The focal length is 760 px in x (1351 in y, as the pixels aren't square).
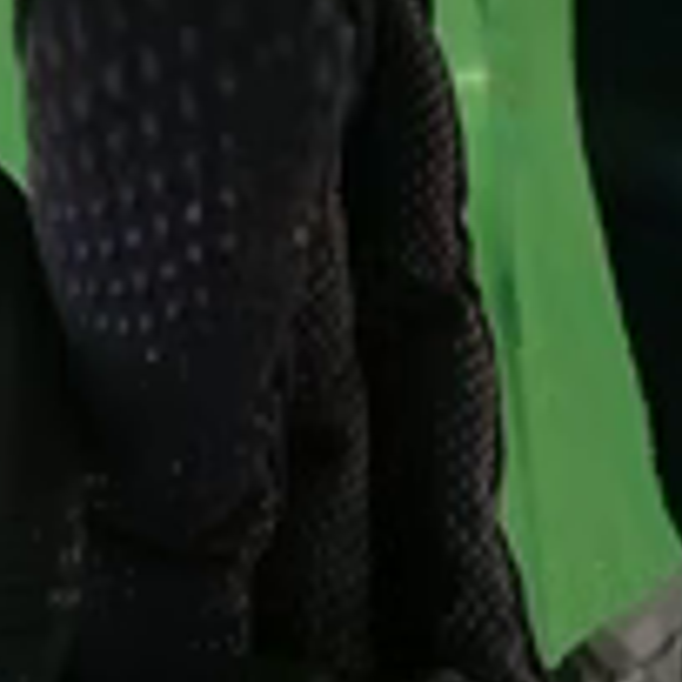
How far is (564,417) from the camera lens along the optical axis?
1.491 m

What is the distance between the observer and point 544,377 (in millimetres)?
1468

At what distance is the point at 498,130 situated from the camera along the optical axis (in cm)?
138.9

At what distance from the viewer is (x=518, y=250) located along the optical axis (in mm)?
1423

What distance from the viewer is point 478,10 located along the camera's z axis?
1352 millimetres

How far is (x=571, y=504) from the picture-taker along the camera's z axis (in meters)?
1.517

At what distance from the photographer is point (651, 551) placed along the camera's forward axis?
1.586 metres
